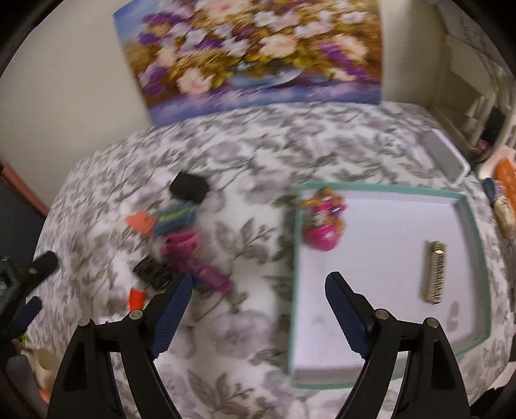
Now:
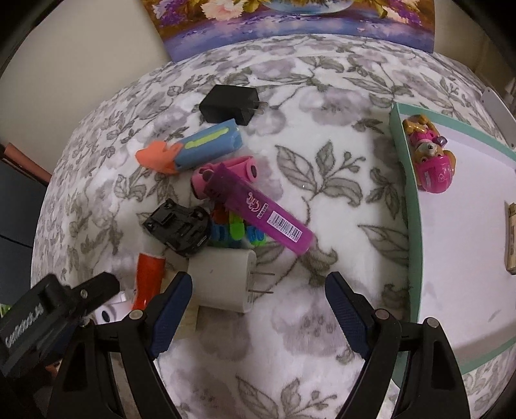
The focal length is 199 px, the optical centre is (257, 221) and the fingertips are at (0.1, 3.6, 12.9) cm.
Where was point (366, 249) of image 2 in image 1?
[268, 292]
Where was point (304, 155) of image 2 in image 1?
[233, 229]
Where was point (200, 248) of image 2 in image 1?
[165, 286]
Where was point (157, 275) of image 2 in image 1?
[142, 301]
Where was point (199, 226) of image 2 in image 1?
[165, 274]
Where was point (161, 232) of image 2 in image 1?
[144, 275]
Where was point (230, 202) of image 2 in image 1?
[180, 263]
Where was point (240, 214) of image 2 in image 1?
[186, 270]
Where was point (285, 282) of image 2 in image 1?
[215, 310]
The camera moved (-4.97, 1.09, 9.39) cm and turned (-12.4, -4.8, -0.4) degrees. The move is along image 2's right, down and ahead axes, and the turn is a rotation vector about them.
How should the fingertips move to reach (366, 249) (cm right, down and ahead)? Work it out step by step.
Match in image 1: (268, 292)
Lens distortion: too large to triangulate
Estimated depth ~ 12.7 cm
Right of the camera ~ 7.9 cm
Down from the camera ~ 2.0 cm
Offset = (right, down, depth) - fingertips = (7.9, 2.0, 12.7) - (0.1, 3.6, 12.9) = (7.8, -1.6, -0.2) cm
Would the fingertips close on that exact spot? no
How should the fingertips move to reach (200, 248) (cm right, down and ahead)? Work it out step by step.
Match in image 1: (165, 286)
Lens distortion: too large to triangulate
Estimated depth ~ 12.6 cm
Right of the camera = (x - centre x) * depth / focal length = (200 - 257) * 12.6 / 199 = -3.6 cm
Down from the camera = (y - centre y) * depth / focal length = (248 - 221) * 12.6 / 199 = 1.7 cm
Offset = (right, down, depth) - fingertips = (-3.6, 1.7, 12.6) - (0.1, 3.6, 12.9) = (-3.7, -1.9, -0.3) cm
Would the fingertips close on that exact spot? no
